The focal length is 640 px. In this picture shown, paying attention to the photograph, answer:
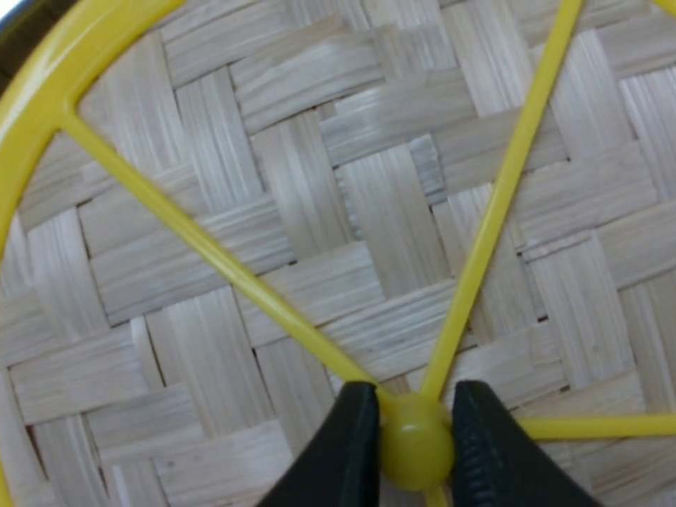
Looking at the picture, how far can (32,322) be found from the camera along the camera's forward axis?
131 millimetres

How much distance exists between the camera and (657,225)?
0.116m

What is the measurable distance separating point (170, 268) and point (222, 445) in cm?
3.5

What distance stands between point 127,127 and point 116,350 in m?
0.044

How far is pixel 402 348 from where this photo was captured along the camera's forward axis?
0.388 ft

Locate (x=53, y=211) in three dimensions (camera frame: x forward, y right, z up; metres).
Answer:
(0.132, -0.056, 0.008)

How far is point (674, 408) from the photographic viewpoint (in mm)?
114

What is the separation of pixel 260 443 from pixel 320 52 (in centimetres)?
7.5

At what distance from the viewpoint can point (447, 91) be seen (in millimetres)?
120

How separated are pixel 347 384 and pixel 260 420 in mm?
21

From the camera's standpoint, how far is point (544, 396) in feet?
0.383

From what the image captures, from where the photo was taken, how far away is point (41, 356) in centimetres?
13.1

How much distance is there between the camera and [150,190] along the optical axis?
127mm

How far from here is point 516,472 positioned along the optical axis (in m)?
0.081

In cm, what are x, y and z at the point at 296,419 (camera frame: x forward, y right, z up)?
(12.1, -0.8, -3.1)

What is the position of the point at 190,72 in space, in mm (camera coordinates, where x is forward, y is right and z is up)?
(129, -29, 35)

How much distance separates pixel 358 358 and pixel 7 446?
0.237 feet
